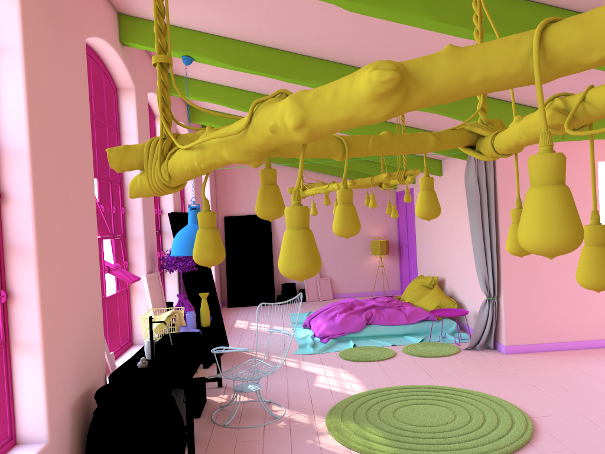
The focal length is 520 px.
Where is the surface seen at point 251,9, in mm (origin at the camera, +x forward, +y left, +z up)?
(4417, 431, 1881)

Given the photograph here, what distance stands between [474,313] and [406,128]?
313 centimetres

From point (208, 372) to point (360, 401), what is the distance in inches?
96.8

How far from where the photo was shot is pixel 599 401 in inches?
207

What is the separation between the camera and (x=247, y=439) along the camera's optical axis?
480cm

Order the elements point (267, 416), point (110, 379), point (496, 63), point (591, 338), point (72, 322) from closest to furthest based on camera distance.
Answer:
1. point (496, 63)
2. point (72, 322)
3. point (110, 379)
4. point (267, 416)
5. point (591, 338)

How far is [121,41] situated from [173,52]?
527 mm

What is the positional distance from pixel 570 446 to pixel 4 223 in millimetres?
4539

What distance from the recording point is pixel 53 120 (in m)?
3.51

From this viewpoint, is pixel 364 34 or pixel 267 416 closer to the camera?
pixel 364 34

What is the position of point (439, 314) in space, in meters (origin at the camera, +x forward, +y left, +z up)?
(8.08, -2.12, -1.25)

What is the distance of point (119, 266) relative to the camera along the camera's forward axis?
535 centimetres

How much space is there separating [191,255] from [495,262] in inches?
168

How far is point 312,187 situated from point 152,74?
99.9 inches

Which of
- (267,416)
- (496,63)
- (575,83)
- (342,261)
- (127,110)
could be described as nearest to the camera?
(496,63)

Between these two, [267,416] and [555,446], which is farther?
[267,416]

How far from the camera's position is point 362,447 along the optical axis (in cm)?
441

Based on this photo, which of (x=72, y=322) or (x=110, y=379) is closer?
(x=72, y=322)

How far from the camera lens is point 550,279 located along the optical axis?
719cm

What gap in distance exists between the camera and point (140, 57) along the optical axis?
6.01 m

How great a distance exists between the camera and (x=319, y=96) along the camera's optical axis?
104 cm

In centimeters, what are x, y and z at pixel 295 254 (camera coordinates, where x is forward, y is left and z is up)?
(118, 2, -5)

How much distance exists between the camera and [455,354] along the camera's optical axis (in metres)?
7.31
